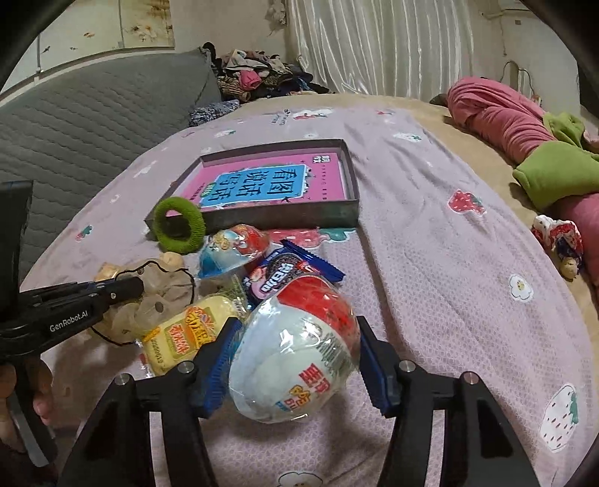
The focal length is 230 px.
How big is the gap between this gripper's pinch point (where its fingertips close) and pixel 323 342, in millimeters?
49

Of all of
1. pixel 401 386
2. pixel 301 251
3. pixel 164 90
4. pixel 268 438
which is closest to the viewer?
pixel 401 386

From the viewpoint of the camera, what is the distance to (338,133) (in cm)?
47.1

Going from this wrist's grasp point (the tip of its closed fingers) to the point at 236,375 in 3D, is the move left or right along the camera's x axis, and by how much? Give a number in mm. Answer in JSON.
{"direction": "left", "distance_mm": 25}

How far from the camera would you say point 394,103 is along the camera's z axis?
35.81 inches

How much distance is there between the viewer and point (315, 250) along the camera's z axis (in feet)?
0.762

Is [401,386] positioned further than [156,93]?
No

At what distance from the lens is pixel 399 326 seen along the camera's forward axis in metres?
0.150

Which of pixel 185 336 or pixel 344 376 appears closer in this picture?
pixel 344 376

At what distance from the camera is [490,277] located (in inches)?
6.57

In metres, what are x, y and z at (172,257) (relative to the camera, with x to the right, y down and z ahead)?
(-0.139, -0.005, 0.228)

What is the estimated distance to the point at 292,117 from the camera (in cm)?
65.4

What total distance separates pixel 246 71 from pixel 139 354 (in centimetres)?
195.9

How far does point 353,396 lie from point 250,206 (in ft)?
0.716

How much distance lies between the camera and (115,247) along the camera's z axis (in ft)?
0.949

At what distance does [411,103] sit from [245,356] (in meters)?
1.430

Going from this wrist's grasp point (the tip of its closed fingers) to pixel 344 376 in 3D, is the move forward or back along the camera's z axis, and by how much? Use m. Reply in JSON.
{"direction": "back", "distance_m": 0.041}

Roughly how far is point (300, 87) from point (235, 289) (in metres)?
1.996

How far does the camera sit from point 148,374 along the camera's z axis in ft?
0.476

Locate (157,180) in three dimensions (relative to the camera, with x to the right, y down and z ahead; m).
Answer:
(-0.333, -0.194, 0.450)

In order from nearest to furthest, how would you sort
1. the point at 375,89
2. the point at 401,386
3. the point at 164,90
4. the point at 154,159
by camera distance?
the point at 401,386 → the point at 154,159 → the point at 164,90 → the point at 375,89

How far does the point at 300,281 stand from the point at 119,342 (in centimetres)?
16.8

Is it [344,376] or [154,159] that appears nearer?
[344,376]

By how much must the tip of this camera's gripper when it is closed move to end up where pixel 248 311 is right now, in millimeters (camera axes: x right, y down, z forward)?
(-36, -1, 31)

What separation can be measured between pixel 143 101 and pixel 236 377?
1.201 m

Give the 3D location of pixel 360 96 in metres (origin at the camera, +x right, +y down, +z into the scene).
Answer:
(0.374, -0.976, 1.068)

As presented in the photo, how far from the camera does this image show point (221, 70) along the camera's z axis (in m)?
1.308
